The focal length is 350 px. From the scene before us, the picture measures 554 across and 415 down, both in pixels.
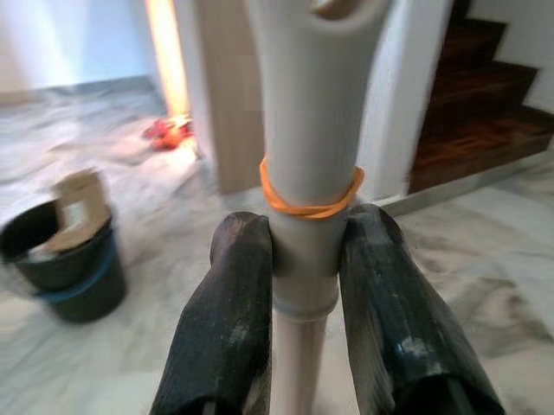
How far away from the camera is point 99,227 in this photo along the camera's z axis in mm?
949

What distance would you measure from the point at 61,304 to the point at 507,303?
123.1cm

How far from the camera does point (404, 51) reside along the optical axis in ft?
3.214

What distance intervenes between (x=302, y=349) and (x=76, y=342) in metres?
1.060

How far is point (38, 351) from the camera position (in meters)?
0.947

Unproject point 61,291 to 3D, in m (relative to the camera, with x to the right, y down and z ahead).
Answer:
(-0.556, 0.219, 0.907)

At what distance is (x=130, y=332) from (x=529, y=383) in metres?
1.019

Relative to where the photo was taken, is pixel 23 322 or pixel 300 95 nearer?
pixel 300 95

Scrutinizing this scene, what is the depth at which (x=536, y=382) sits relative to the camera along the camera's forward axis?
84.2 cm

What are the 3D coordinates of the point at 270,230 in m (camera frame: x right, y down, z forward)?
(-0.002, 0.006, 0.088)

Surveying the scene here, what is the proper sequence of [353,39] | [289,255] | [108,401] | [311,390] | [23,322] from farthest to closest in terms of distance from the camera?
[23,322] > [108,401] > [311,390] > [289,255] > [353,39]

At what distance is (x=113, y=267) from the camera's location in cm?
97.9

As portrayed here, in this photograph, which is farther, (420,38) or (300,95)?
(420,38)

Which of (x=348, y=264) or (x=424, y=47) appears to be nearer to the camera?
(x=348, y=264)

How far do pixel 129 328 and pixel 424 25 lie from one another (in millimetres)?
1167

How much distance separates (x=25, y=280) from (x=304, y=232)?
1.043 metres

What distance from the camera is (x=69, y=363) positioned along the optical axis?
914 millimetres

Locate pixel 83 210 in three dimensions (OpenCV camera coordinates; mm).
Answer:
(-551, 11, 1003)

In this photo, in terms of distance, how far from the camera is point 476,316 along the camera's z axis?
978mm

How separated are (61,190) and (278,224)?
1.115m

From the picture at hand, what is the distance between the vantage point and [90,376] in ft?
2.905

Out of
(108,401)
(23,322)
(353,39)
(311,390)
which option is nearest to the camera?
(353,39)

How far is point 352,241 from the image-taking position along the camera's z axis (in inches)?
3.16
